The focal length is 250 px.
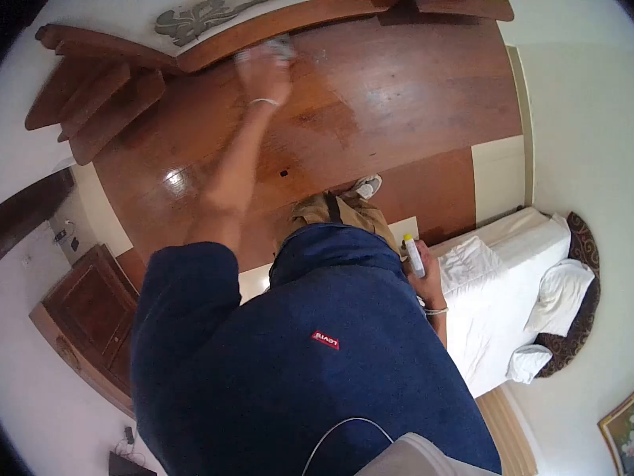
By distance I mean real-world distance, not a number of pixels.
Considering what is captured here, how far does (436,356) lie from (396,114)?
0.51 meters

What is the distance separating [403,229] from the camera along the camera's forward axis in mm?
1509

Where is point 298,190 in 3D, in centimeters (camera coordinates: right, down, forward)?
(-4.4, -11.3, 58.2)

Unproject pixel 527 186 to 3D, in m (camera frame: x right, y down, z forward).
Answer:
(1.609, -0.415, 1.327)

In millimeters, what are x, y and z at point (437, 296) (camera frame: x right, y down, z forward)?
(241, 117, 441)

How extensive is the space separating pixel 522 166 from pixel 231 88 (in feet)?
6.24

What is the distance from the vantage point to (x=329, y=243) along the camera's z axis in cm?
41.0

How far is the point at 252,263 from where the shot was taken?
1196mm

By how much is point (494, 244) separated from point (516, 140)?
855 mm

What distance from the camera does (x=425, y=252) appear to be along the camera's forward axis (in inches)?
18.58

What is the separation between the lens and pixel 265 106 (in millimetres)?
418

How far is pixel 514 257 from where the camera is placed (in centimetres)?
97.7

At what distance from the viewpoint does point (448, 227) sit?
4.660ft

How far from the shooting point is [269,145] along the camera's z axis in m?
0.53

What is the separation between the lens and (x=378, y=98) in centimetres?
48.8

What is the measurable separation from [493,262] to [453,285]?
286 mm
